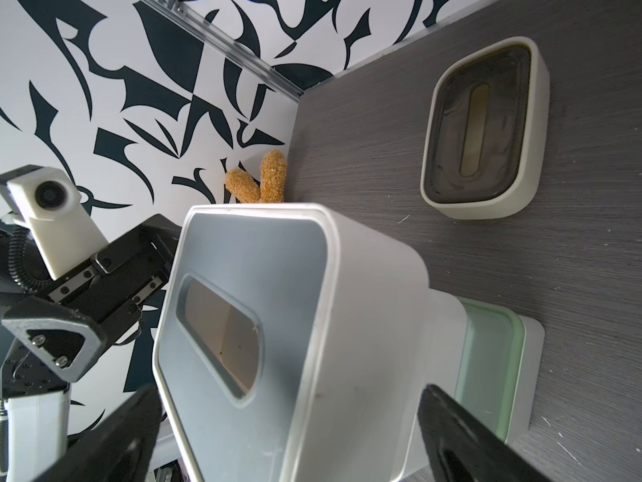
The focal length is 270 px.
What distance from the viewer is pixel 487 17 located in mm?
462

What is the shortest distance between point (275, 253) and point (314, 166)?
64.5 cm

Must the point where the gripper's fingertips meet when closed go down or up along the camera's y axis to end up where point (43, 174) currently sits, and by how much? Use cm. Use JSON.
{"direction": "up", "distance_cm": 10.0}

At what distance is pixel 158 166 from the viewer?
642mm

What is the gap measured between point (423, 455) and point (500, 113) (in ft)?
1.163

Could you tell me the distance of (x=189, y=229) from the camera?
0.203 m

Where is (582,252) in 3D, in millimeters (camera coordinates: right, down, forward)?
(286, 12, 329)

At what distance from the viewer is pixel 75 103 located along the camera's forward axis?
1.715 ft

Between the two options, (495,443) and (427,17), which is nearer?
(495,443)

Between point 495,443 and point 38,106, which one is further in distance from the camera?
point 38,106

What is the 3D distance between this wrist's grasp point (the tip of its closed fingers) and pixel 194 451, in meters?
0.087

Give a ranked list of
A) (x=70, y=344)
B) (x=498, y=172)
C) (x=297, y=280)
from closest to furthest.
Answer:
(x=297, y=280) → (x=70, y=344) → (x=498, y=172)

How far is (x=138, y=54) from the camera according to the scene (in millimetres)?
589

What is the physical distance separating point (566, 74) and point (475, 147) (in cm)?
13.6

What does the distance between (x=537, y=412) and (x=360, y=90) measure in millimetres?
622

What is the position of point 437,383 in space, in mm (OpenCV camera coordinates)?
(78, 90, 192)

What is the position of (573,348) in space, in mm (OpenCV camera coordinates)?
(269, 108, 318)

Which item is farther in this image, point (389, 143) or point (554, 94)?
point (389, 143)

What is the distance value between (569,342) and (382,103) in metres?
0.483

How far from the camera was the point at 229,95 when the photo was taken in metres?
0.743

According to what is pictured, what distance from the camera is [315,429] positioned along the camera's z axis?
8.9 cm

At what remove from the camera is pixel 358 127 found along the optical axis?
63.1cm

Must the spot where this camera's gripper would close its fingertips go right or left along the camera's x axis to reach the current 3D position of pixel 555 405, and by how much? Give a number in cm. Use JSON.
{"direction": "right", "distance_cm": 26.2}

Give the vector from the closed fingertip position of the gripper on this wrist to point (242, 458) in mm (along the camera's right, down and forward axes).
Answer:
(-22, 31, 12)

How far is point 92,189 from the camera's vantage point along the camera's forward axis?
55.7 centimetres

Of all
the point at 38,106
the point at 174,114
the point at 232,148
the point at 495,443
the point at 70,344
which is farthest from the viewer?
the point at 232,148

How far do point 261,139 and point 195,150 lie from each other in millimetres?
207
